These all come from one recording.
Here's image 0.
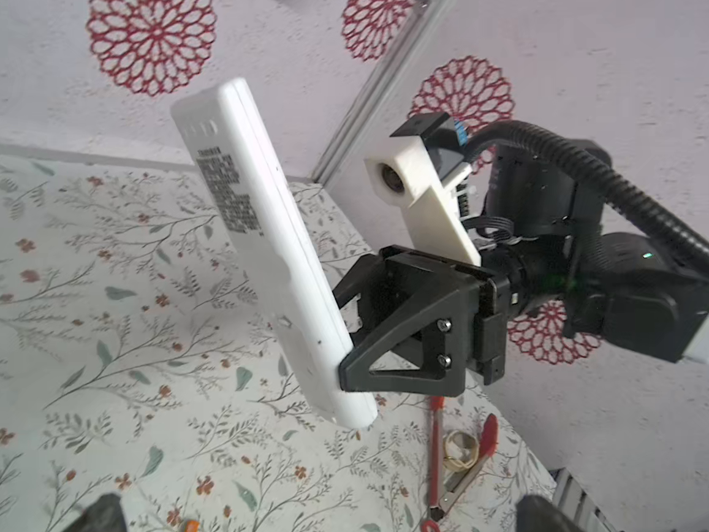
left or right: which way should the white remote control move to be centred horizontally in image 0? right
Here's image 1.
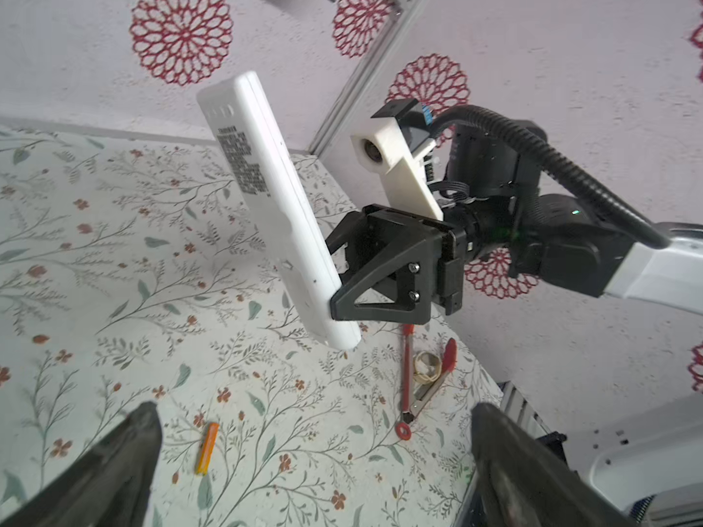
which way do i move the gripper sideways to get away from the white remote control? right
